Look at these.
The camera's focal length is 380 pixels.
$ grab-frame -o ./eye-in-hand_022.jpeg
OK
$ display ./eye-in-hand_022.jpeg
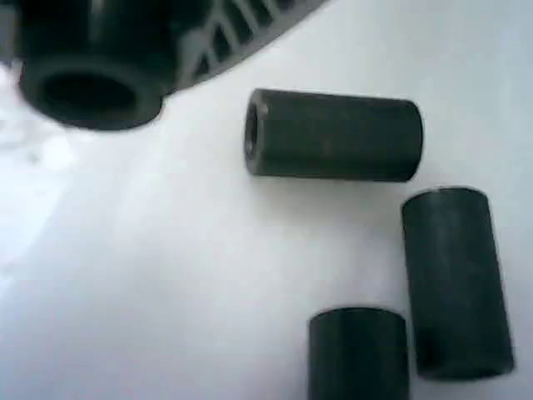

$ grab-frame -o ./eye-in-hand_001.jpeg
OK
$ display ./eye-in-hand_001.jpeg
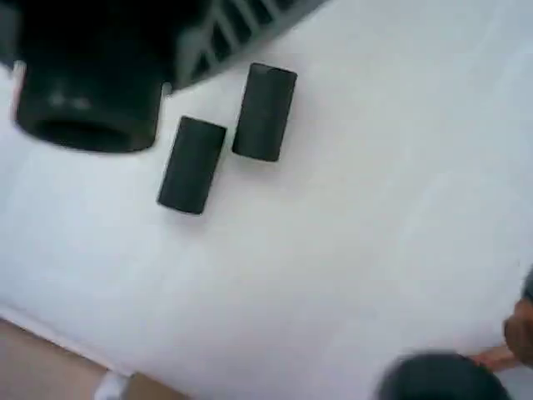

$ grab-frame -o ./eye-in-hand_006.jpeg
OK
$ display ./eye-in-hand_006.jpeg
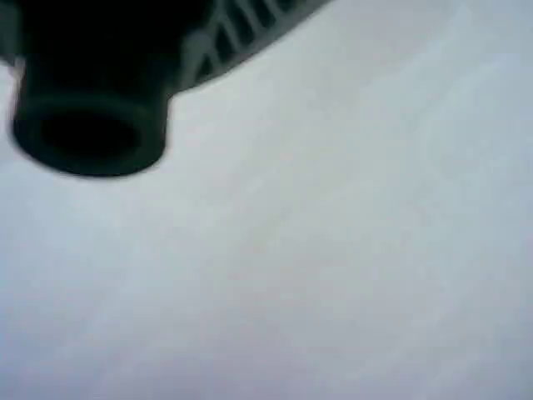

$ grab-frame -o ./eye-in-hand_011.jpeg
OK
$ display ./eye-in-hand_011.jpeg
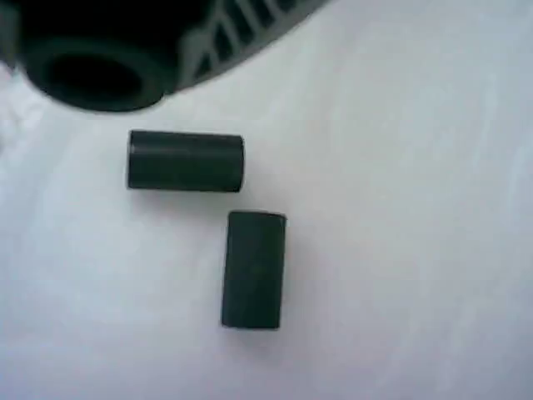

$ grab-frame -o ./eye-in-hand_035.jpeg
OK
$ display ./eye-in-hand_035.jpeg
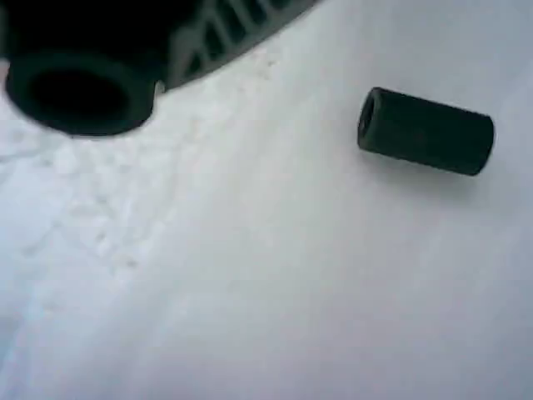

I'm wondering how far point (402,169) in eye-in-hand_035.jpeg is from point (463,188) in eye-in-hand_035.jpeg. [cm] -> Looks like 4.0 cm.
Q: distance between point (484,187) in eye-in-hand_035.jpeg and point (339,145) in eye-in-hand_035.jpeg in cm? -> I get 9.3 cm.
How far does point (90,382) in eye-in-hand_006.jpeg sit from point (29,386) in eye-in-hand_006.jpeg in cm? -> Estimated: 4.2 cm.
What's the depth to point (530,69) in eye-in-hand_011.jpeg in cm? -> I'd say 25.9 cm.
